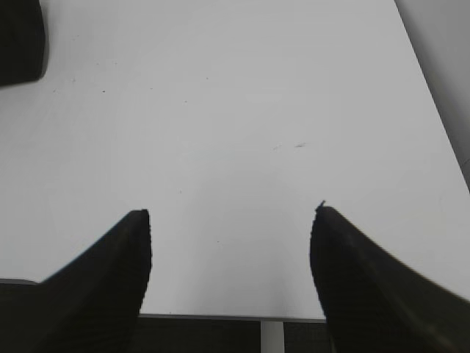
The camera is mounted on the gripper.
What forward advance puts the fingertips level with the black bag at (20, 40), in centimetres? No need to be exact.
31
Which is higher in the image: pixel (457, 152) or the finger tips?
pixel (457, 152)
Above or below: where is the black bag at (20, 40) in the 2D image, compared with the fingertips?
above
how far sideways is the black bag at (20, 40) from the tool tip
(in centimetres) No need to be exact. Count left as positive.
22
